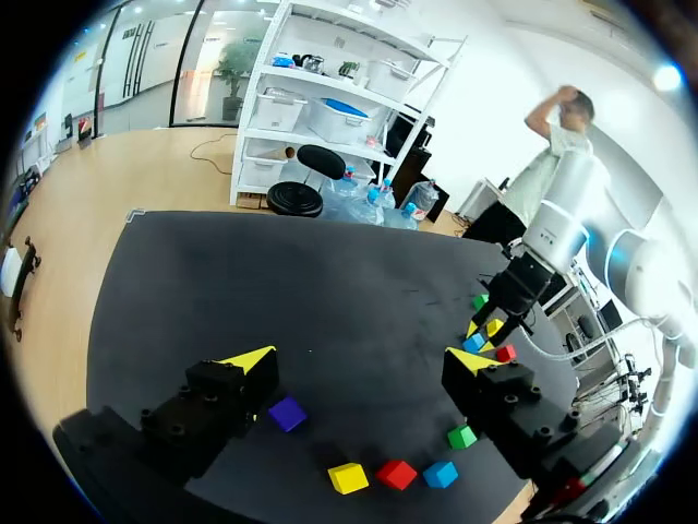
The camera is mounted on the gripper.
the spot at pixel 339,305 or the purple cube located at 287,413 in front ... The purple cube located at 287,413
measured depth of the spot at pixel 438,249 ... 58.2 cm
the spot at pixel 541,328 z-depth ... 57.4 cm
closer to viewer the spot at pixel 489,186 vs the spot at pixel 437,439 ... The spot at pixel 437,439
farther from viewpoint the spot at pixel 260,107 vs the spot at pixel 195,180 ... The spot at pixel 195,180
